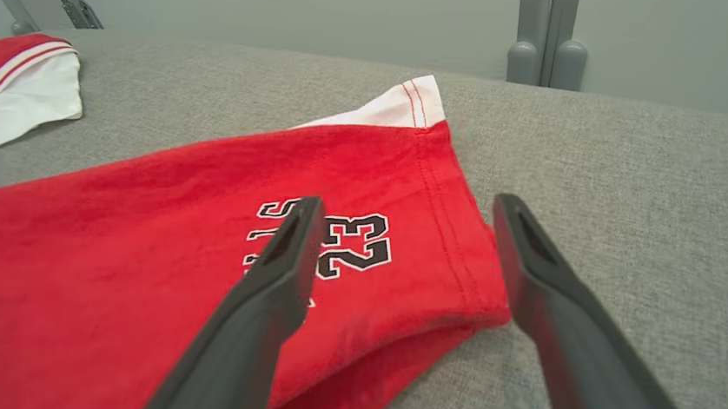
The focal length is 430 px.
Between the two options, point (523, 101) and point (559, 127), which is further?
point (523, 101)

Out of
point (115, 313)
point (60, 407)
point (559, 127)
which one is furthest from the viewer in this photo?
point (559, 127)

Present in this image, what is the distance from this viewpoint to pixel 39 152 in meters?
0.29

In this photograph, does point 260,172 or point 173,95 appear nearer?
point 260,172

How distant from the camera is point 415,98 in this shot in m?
0.22

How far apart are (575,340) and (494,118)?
0.657 feet

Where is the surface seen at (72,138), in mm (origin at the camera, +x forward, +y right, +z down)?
(296, -195, -45)

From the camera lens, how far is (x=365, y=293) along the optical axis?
0.515ft

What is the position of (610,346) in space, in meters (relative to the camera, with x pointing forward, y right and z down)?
(0.065, 0.038, 0.022)

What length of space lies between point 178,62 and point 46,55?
0.366ft

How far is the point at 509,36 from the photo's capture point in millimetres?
532

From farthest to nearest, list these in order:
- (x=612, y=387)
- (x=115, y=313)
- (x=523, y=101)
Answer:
1. (x=523, y=101)
2. (x=115, y=313)
3. (x=612, y=387)

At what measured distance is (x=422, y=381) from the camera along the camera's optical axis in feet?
0.50

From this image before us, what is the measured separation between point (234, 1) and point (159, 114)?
51.5 centimetres

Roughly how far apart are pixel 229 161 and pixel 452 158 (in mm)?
108

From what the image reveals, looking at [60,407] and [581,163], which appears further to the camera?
[581,163]

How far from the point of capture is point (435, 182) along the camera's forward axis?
0.662 ft

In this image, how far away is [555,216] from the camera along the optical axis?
7.47 inches

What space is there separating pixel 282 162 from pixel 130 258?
0.08 meters

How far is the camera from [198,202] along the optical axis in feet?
0.67

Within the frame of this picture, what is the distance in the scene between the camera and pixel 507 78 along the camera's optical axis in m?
0.56

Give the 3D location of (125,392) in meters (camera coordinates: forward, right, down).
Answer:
(0.146, -0.076, 0.060)

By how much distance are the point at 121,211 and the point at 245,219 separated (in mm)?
59
